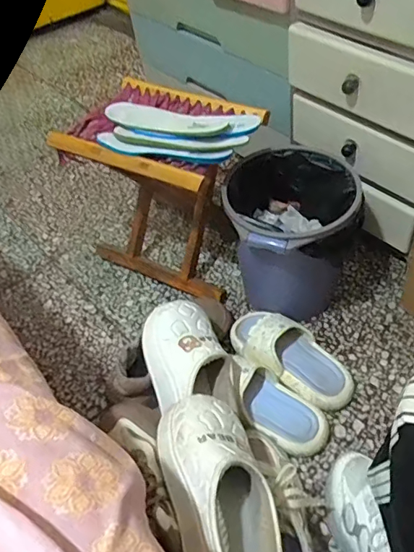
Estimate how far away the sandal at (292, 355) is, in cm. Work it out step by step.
Opposite edges: (237, 319), (352, 397)
True size ~ 24.0 cm
Size in pixels = sqrt((352 - 237)**2 + (397 - 319)**2) = 139 px
Focal length ~ 480 px
Distance from the camera = focal length * true size / size in pixels = 480 * 24.0 / 139 = 82.9 cm
